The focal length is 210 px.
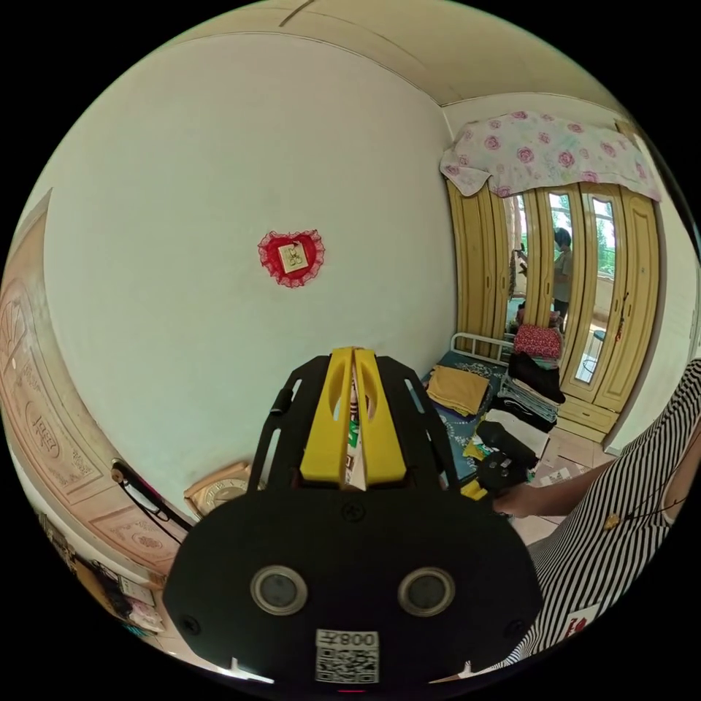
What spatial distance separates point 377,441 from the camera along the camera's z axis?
0.235 ft

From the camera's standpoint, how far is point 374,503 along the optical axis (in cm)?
4.9

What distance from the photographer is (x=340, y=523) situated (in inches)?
1.73

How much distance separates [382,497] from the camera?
5.0 cm

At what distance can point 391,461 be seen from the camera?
0.215 feet
